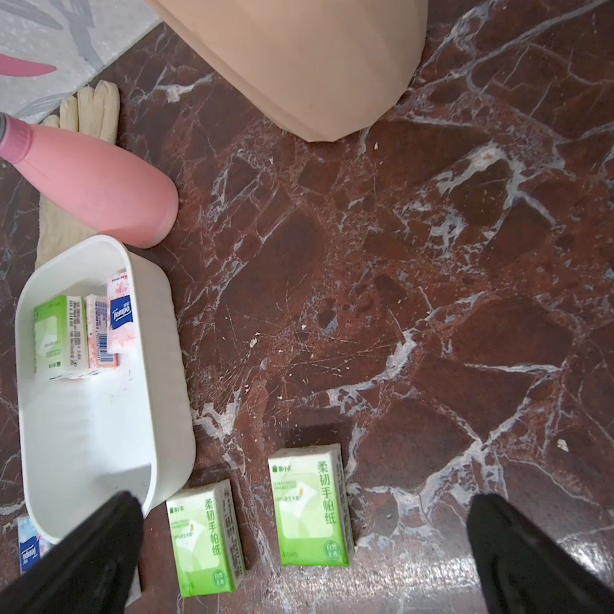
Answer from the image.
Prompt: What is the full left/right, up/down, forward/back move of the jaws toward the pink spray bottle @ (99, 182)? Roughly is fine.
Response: 0.19 metres to the left, then 0.05 metres up, then 0.26 metres forward

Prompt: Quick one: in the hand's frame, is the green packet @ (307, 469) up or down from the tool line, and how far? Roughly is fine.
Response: 0.13 metres down

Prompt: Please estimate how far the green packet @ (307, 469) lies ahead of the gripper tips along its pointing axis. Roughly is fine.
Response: 0.12 metres

